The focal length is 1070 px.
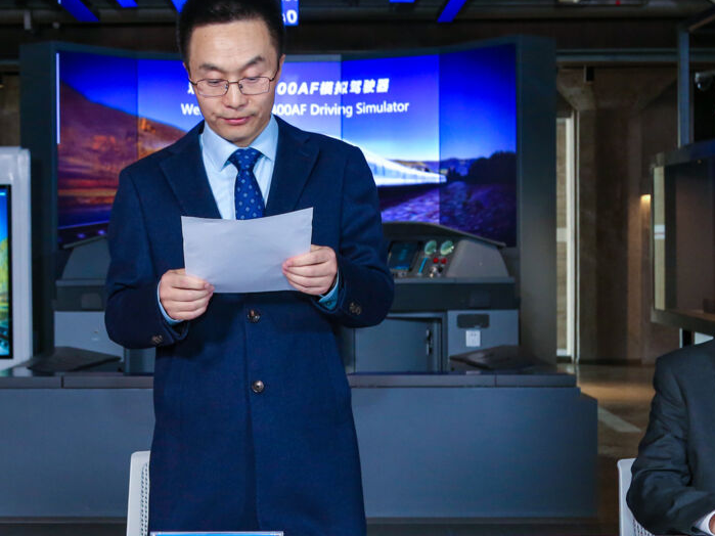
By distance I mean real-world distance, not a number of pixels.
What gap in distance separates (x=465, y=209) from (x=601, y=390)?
12.3 feet

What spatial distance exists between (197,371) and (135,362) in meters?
4.28

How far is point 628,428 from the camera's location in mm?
9108

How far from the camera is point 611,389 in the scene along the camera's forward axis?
11884 millimetres

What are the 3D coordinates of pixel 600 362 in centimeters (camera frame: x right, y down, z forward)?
(325, 127, 1474)

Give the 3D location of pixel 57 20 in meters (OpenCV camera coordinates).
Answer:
(-3.15, -2.60, 11.08)

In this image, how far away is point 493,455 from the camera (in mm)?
5576

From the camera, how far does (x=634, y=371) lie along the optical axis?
13706mm

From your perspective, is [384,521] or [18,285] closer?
[384,521]

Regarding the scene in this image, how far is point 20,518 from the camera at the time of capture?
216 inches

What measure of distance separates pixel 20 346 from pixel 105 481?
7.53 feet

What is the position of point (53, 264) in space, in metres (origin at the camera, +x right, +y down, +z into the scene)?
(-2.38, -0.03, 8.26)

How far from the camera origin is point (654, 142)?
14.3m

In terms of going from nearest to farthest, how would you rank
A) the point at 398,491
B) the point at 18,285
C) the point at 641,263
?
the point at 398,491 → the point at 18,285 → the point at 641,263

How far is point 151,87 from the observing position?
9029 mm

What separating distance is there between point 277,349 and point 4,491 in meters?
4.12

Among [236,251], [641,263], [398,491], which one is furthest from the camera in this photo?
[641,263]

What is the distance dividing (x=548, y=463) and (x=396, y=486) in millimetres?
781

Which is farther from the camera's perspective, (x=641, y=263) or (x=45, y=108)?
(x=641, y=263)

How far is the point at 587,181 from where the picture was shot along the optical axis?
14791 mm

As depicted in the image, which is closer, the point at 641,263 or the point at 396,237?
the point at 396,237

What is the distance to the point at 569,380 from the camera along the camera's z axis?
18.2 feet

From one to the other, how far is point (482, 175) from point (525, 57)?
40.8 inches
